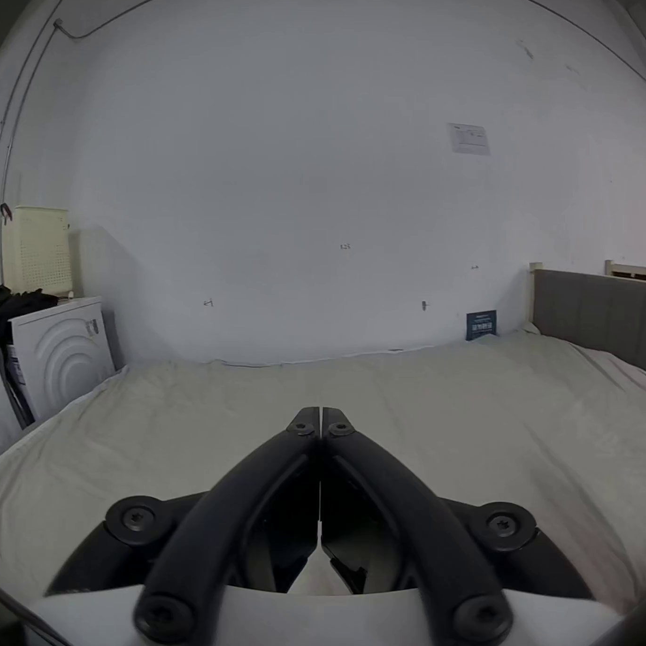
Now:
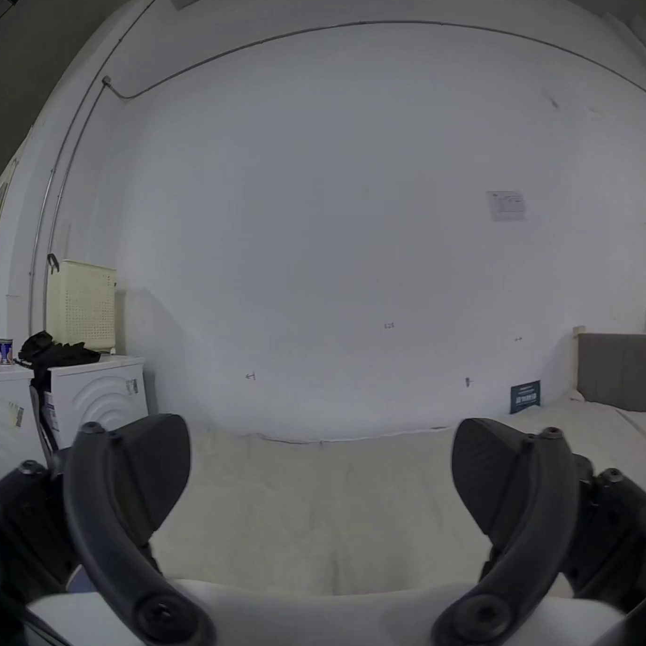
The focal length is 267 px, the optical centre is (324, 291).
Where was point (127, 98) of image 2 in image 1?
[79, 38]
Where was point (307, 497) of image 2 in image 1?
[268, 415]
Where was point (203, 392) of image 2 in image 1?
[162, 325]
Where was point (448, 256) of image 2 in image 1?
[406, 181]
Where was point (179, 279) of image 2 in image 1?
[133, 210]
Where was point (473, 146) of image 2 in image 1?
[439, 79]
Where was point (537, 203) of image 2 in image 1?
[500, 140]
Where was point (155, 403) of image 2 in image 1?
[116, 341]
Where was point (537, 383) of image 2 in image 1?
[493, 313]
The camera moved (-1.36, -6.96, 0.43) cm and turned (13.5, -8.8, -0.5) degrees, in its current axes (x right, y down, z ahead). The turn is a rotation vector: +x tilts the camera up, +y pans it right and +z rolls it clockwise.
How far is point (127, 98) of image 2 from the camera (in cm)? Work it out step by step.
Match in image 1: (79, 38)
Lens distortion: too large to triangulate
Depth ≈ 172.3 cm
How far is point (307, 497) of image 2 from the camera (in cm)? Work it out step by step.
Match in image 1: (268, 415)
Lens distortion: too large to triangulate
Depth ≈ 58.5 cm
